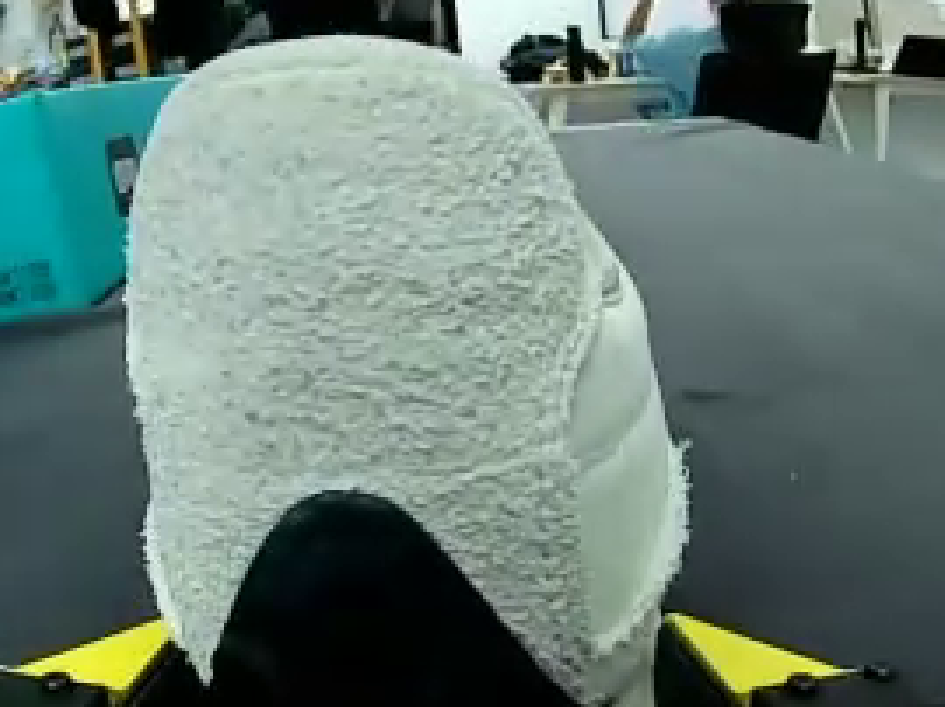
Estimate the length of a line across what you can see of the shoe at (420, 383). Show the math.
True span ≈ 7.1 cm
Opposite edges: (127, 345), (661, 415)
Apparent span = √((661 − 127)² + (415 − 345)²) = 539 px
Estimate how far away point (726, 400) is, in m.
0.230
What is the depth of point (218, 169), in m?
0.084
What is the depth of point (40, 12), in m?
2.876
